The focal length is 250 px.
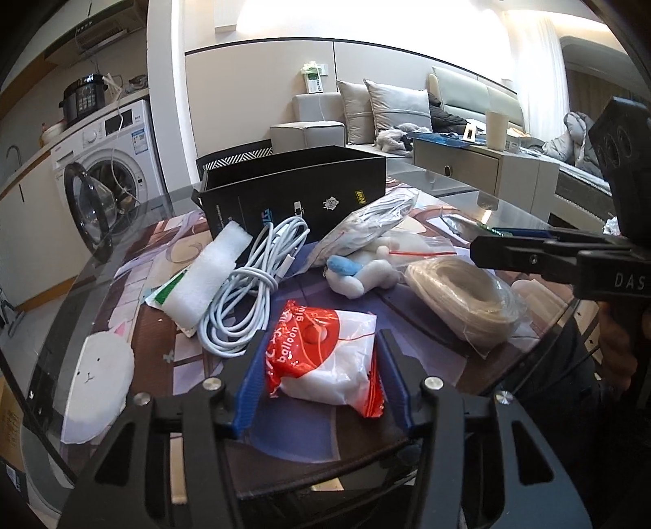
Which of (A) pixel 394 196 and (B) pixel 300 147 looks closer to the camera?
(A) pixel 394 196

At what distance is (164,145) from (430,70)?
7.085ft

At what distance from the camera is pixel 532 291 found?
0.155 m

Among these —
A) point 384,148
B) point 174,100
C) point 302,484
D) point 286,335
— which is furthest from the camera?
point 384,148

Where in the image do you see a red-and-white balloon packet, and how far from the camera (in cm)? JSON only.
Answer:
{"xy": [326, 358], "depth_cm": 10.9}

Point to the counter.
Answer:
[525,208]

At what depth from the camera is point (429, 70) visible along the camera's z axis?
1523 mm

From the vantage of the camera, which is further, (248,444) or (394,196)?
(394,196)

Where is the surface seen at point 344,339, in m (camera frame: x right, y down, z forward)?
(0.010, 0.033, 0.115)

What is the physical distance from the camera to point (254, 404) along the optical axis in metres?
0.082

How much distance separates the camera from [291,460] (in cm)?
8.7

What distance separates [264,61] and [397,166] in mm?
1454

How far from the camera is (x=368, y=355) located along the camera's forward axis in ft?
0.355

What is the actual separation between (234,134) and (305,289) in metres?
1.644

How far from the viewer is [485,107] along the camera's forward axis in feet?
5.784

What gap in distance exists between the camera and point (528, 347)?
0.115m

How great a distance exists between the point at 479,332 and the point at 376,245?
8.9 cm

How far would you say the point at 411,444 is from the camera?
0.293 ft

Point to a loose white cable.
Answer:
(248, 293)

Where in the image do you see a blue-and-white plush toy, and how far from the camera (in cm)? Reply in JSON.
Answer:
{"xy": [358, 273], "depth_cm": 15.8}

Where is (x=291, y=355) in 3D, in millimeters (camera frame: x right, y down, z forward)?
(-14, 39, 108)

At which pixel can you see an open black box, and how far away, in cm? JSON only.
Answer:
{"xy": [293, 191], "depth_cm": 20.6}
